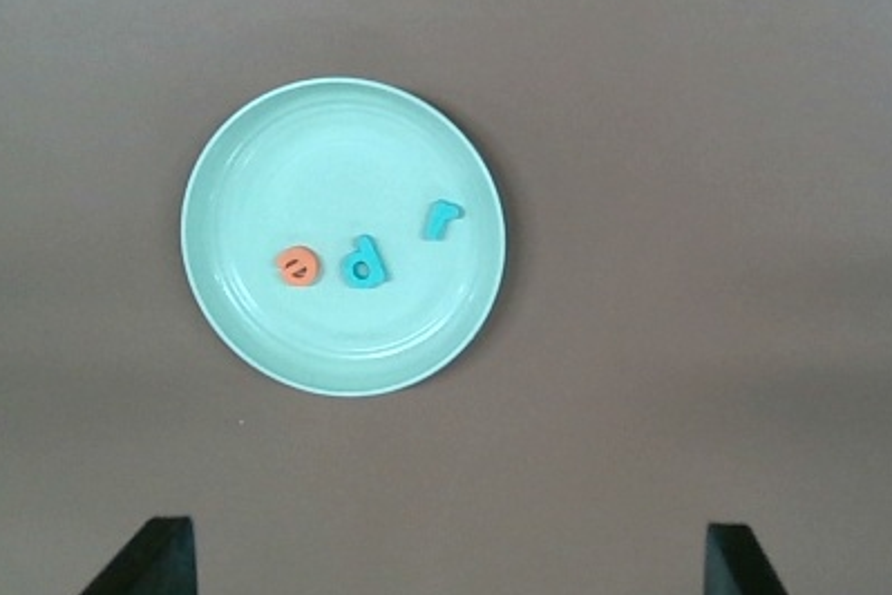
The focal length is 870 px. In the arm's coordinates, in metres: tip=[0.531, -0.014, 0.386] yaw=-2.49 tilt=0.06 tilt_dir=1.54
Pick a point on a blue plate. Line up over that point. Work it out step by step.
Blue plate: pixel (327, 162)
Going straight down, the gripper lands at: (516, 220)
Error right in the image ≈ -0.117 m
Error up in the image ≈ 0.039 m
Image right, in the arm's axes = (cos(yaw), sin(yaw)) = (cos(-2.49), sin(-2.49)) = (-0.795, -0.606)
Image up, in the arm's axes = (-sin(yaw), cos(yaw)) = (0.606, -0.795)
Move = error right × image right + error up × image up = -0.117 × (-0.795, -0.606) + 0.039 × (0.606, -0.795) = (0.117, 0.040) m
Goal = tip + move = (0.531, -0.014) + (0.117, 0.040) = (0.648, 0.026) m
Distance to move = √(0.117² + 0.040²) = 0.124 m
Lined up before the move (within 0.02 m)? 0.124 ≥ 0.02, so no
